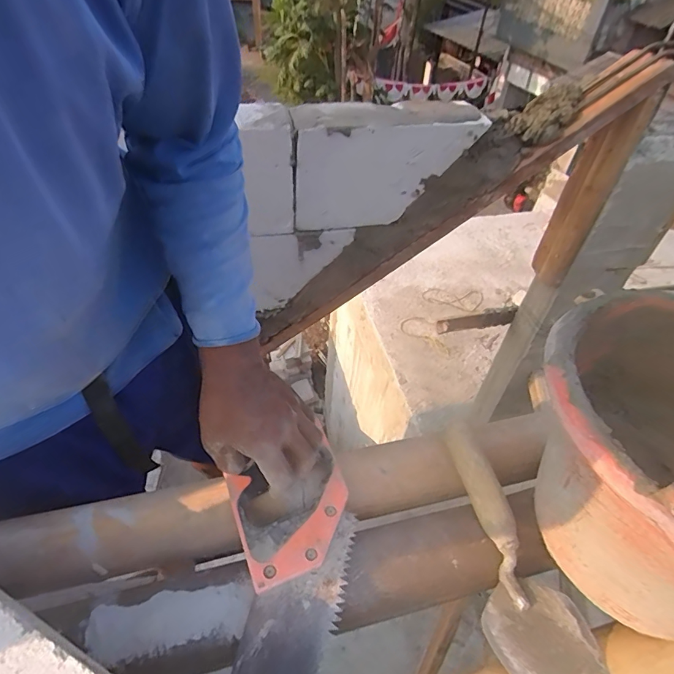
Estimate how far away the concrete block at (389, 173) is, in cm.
82.9
